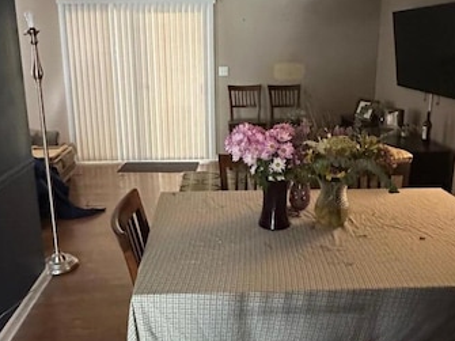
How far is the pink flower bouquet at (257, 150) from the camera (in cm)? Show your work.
Edges: (225, 151), (297, 151)
True span ≈ 27.7 cm
Span in pixels = 297 − 225 = 72 px
Focal length ≈ 430 px
Depth = focal length × true span / span in pixels = 430 × 27.7 / 72 = 165.4 cm
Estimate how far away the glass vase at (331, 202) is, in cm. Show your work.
Edges: (331, 180), (331, 230)
True span ≈ 20.3 cm
Span in pixels = 230 − 180 = 50 px
Depth = focal length × true span / span in pixels = 430 × 20.3 / 50 = 174.6 cm
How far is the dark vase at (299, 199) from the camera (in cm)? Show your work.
Edges: (299, 181), (297, 217)
True span ≈ 15.8 cm
Span in pixels = √((299 − 297)² + (217 − 181)²) = 36 px
Depth = focal length × true span / span in pixels = 430 × 15.8 / 36 = 188.7 cm
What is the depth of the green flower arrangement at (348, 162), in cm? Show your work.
Edges: (301, 157), (395, 166)
True span ≈ 37.6 cm
Span in pixels = √((395 − 301)² + (166 − 157)²) = 94 px
Depth = focal length × true span / span in pixels = 430 × 37.6 / 94 = 172.0 cm
